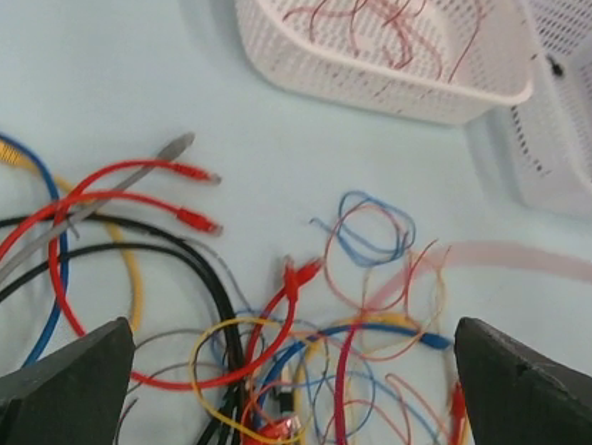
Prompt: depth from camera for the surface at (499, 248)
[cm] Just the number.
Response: 62.9

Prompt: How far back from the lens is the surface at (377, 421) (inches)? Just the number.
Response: 18.3

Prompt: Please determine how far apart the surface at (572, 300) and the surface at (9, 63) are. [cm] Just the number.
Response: 62.9

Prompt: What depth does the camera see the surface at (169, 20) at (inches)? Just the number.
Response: 21.8

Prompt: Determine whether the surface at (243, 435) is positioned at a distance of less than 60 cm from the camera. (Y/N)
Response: Y

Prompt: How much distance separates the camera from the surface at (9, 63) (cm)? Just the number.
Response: 45.9

